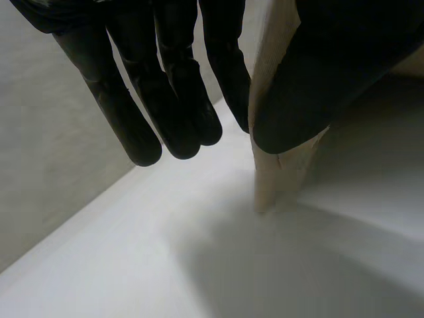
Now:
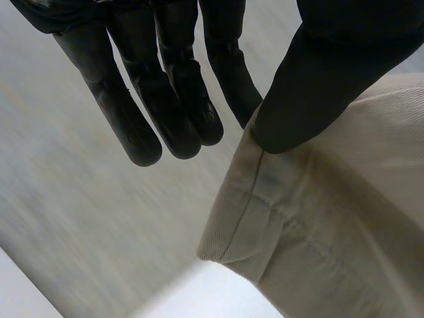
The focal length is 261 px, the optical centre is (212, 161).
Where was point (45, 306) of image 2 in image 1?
out of view
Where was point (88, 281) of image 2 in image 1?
out of view
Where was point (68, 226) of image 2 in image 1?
out of view
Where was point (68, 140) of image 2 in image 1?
out of view
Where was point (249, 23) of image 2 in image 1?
out of view
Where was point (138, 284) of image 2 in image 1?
out of view
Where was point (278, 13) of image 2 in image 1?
out of view
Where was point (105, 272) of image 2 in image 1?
out of view
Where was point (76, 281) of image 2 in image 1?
out of view
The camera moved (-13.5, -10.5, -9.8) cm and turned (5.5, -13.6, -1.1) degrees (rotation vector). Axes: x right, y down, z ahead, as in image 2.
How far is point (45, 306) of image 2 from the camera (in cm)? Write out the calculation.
Match in image 1: out of view, so can't triangulate
Depth ≈ 58.1 cm
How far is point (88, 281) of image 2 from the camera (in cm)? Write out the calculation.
Match in image 1: out of view, so can't triangulate
Depth ≈ 62.9 cm
